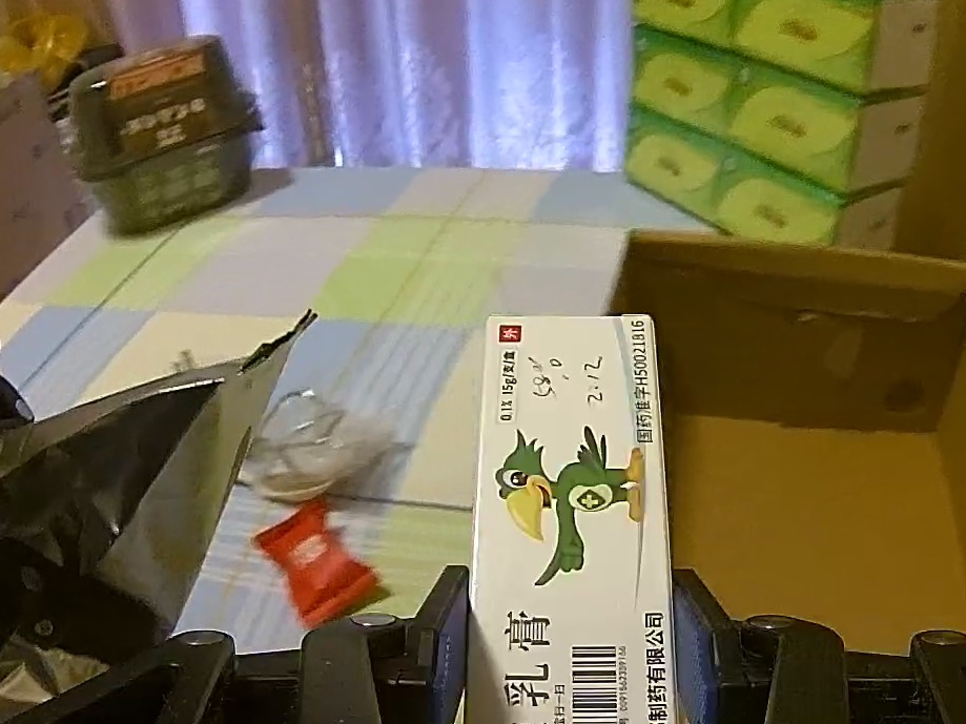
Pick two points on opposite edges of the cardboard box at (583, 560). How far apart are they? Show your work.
Actual size ≈ 3.4 cm
Edge pixels: (473, 560), (669, 560)
Apparent size = 669 − 473 = 196 px
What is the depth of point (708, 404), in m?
0.491
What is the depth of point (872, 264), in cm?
40.4
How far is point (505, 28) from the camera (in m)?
1.479
